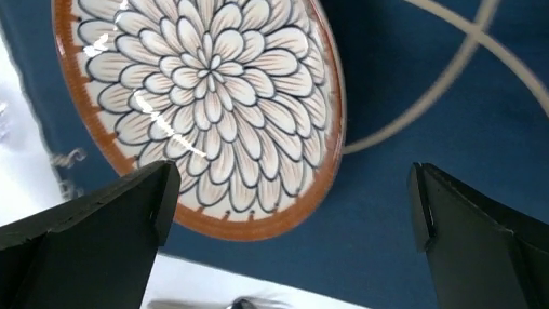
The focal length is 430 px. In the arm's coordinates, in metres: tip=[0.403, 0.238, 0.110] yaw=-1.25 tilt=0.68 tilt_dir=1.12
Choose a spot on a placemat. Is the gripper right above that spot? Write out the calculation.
Placemat: pixel (463, 51)
Where the gripper would land: (382, 95)
Error right in the image ≈ 0.037 m
Error up in the image ≈ 0.028 m
Image right, in the arm's axes = (cos(yaw), sin(yaw)) = (cos(-1.25), sin(-1.25)) = (0.315, -0.949)
Image up, in the arm's axes = (-sin(yaw), cos(yaw)) = (0.949, 0.315)
Move = error right × image right + error up × image up = 0.037 × (0.315, -0.949) + 0.028 × (0.949, 0.315) = (0.038, -0.026) m
Goal = tip + move = (0.403, 0.238) + (0.038, -0.026) = (0.441, 0.212) m
Distance to move = √(0.038² + (-0.026)²) = 0.046 m
Lined up (within 0.02 m)? 0.046 ≥ 0.02, so no
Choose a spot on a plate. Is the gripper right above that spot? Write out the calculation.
Plate: pixel (198, 55)
Where the gripper would land: (382, 95)
Error right in the image ≈ -0.115 m
Error up in the image ≈ 0.008 m
Image right, in the arm's axes = (cos(yaw), sin(yaw)) = (cos(-1.25), sin(-1.25)) = (0.315, -0.949)
Image up, in the arm's axes = (-sin(yaw), cos(yaw)) = (0.949, 0.315)
Move = error right × image right + error up × image up = -0.115 × (0.315, -0.949) + 0.008 × (0.949, 0.315) = (-0.029, 0.112) m
Goal = tip + move = (0.403, 0.238) + (-0.029, 0.112) = (0.374, 0.350) m
Distance to move = √((-0.029)² + 0.112²) = 0.116 m
Lined up (within 0.02 m)? 0.116 ≥ 0.02, so no
